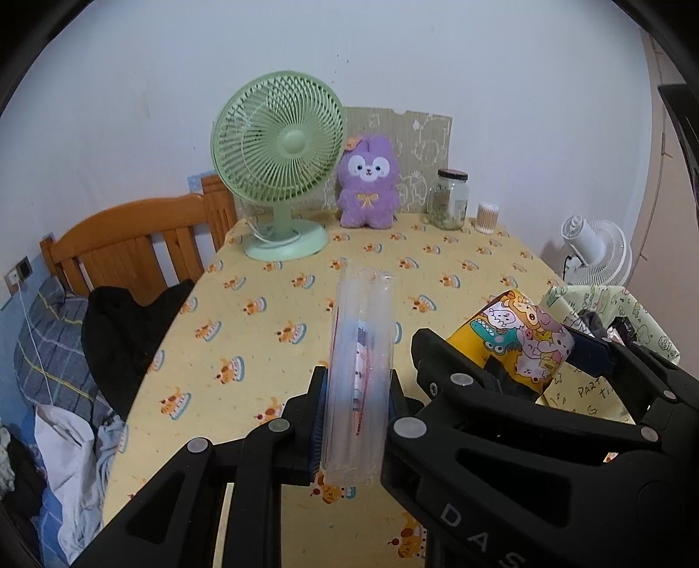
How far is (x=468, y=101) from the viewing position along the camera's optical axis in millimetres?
491

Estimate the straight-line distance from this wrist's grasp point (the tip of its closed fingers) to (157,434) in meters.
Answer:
0.228

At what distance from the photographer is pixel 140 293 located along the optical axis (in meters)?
0.704

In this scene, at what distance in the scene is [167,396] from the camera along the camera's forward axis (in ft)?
0.763

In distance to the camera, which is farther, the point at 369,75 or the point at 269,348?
the point at 369,75

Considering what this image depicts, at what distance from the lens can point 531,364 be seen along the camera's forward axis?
9.9 centimetres

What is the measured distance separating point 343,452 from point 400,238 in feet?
1.676

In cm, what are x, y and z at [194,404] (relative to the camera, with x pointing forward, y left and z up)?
(23.1, 16.4, -10.3)

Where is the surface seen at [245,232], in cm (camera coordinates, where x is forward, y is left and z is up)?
(57.5, 24.7, 17.0)

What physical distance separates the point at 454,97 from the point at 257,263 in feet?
2.018

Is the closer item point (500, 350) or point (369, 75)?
point (500, 350)

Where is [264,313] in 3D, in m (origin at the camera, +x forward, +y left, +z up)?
(0.349, 0.118, -0.011)

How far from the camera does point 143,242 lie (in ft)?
1.997

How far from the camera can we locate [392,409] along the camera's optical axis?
3.34 inches

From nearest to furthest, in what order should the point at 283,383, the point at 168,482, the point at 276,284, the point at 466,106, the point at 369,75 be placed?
the point at 168,482
the point at 283,383
the point at 276,284
the point at 369,75
the point at 466,106

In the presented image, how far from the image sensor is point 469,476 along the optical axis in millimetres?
44

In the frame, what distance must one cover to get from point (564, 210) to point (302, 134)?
0.889 meters

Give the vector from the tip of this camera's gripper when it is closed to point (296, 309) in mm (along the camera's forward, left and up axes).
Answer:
(227, 75, 30)

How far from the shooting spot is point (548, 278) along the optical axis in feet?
1.428

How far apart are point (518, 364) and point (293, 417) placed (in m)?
0.095

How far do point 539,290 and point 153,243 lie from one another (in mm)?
976

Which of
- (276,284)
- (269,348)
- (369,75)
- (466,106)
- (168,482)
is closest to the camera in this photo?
(168,482)

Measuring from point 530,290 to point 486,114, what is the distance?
49.2cm

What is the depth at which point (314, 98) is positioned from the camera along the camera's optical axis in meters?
0.306

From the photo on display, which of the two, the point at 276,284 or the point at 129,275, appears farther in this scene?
the point at 129,275

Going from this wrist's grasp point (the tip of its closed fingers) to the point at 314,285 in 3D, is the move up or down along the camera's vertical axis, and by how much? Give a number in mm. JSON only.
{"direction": "up", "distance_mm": 64}

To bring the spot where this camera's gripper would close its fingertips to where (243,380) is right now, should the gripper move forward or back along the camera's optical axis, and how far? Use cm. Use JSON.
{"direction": "forward", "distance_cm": 13.2}
